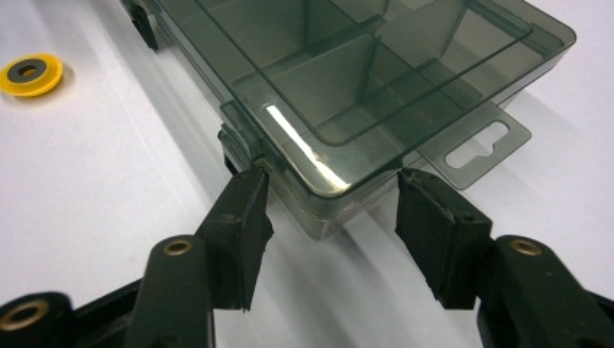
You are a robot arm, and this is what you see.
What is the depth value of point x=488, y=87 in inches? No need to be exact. 4 inches
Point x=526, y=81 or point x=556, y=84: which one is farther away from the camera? point x=556, y=84
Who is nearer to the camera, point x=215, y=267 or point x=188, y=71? point x=215, y=267
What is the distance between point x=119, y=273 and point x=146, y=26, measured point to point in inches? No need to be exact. 5 inches
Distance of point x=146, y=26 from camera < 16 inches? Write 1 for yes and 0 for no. 1
